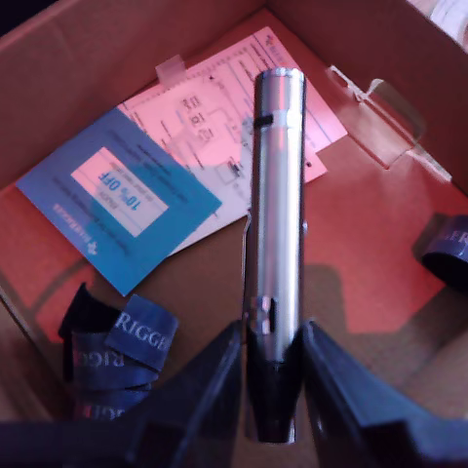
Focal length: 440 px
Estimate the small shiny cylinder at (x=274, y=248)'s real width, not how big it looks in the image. I'd estimate 1.6 centimetres.
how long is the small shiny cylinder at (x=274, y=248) Estimated 10.6 centimetres.
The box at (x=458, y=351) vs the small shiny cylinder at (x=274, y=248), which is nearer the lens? Pretty sure it's the small shiny cylinder.
